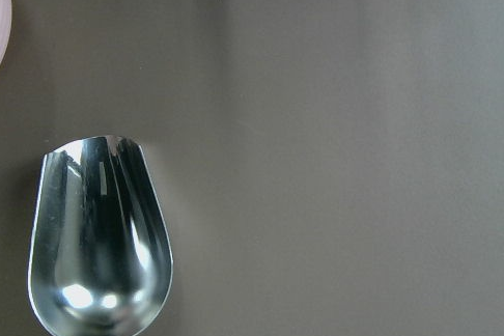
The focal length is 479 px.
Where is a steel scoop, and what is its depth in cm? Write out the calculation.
Position in the image: (97, 244)
Edges: (28, 272), (172, 272)
Size in pixels = 172 - 28 = 144 px
Actual size: about 9.7 cm
Distance from the camera = focal length * actual size / size in pixels = 479 * 9.7 / 144 = 32.3 cm
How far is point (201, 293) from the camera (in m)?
0.365
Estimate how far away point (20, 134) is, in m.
0.360
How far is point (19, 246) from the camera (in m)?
0.359
